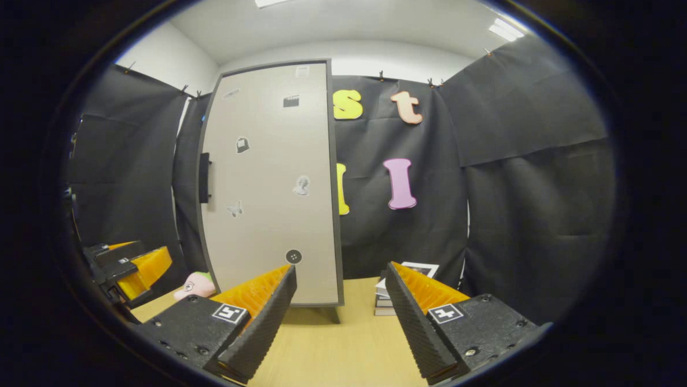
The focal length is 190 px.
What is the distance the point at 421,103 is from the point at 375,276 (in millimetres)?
1304

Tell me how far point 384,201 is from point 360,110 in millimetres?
660

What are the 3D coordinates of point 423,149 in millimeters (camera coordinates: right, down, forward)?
(486, -303, 1009)

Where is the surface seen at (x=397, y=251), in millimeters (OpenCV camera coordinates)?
(325, 391, 1012)

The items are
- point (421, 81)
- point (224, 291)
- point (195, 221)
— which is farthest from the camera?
point (421, 81)

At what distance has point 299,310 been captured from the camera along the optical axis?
0.651 metres

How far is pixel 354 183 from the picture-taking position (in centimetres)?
102.6

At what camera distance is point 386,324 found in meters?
0.550

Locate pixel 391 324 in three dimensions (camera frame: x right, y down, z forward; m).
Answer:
(0.197, 0.593, 0.542)

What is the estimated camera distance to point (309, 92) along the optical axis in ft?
1.470

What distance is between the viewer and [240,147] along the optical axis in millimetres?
421

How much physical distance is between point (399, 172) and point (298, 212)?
2.436ft

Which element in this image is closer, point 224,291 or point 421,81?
point 224,291

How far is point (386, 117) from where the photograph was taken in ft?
3.415

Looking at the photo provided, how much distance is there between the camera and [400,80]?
3.456 ft

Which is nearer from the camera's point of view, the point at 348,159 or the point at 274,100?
the point at 274,100

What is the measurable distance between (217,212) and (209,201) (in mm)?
45

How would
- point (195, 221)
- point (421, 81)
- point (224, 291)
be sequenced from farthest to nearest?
point (421, 81) → point (195, 221) → point (224, 291)

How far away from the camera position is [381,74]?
1.066 m

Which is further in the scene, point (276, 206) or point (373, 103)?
point (373, 103)

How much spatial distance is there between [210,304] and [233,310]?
1.4cm

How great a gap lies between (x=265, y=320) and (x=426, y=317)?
8.2 centimetres

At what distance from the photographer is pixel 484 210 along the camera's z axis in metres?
0.827
